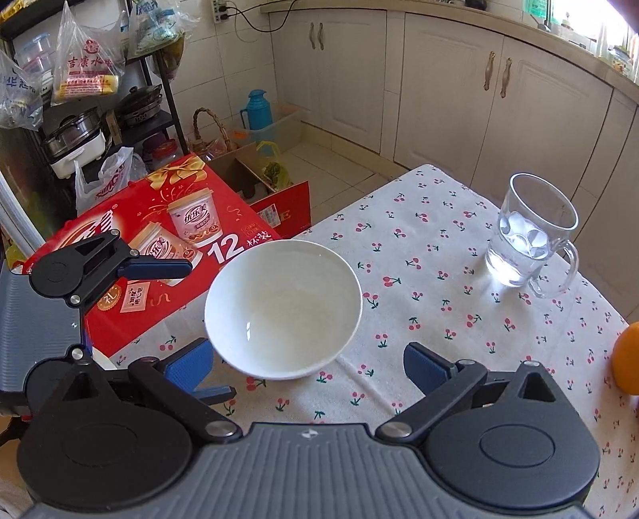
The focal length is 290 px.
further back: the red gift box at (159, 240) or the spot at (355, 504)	red gift box at (159, 240)
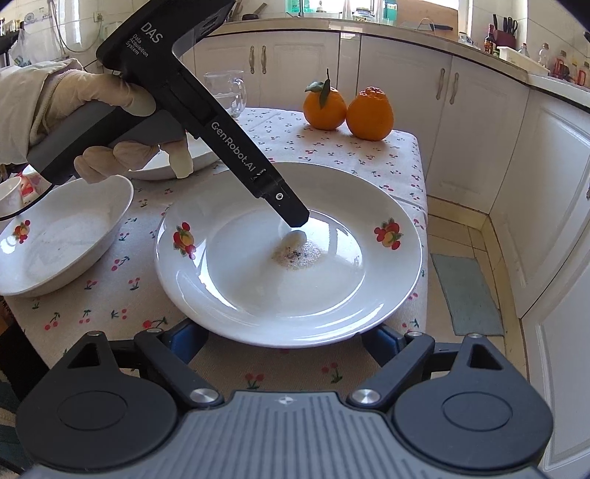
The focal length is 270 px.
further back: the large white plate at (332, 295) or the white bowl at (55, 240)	white bowl
